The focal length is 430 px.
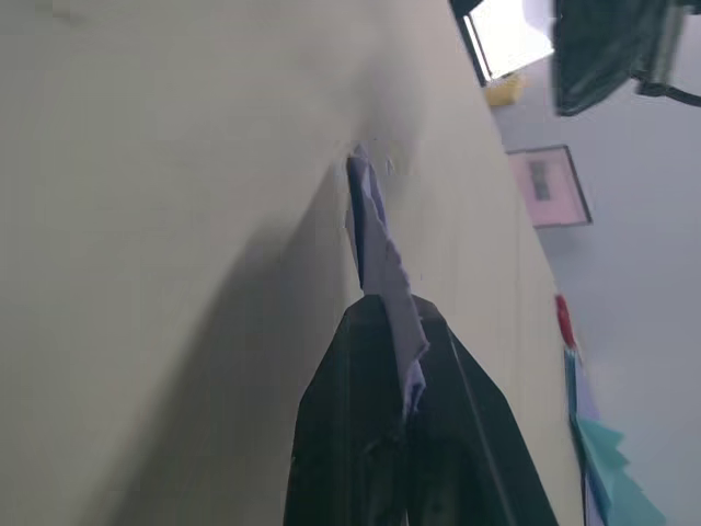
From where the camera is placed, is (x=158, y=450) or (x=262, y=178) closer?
(x=158, y=450)

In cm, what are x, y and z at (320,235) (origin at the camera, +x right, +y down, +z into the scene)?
(-1.1, -0.8, 14.7)

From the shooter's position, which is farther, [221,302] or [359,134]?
[359,134]

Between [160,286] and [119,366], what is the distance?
18 millimetres

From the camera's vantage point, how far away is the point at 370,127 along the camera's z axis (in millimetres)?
216

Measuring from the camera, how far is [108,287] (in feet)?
0.268

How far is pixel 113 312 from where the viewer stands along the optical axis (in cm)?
8.1

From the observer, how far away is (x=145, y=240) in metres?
0.090

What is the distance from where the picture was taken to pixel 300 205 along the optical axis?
0.466 ft

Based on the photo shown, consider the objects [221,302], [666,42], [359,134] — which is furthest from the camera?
[359,134]

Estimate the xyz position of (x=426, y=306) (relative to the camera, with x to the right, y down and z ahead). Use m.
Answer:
(0.014, 0.008, 0.078)

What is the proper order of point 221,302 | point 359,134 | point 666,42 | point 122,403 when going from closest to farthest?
point 122,403, point 221,302, point 666,42, point 359,134

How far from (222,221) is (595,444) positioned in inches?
23.85

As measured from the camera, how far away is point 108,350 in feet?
0.258

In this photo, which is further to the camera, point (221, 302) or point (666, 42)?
point (666, 42)

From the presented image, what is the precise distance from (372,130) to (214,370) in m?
0.158

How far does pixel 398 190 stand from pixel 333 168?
0.066 metres

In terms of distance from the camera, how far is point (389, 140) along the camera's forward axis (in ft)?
0.769

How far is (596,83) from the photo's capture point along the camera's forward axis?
6.14 inches

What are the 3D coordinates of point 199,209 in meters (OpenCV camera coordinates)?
(-0.037, -0.012, 0.105)

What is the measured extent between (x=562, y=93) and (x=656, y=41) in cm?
3.2

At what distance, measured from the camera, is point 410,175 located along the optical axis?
0.250 m
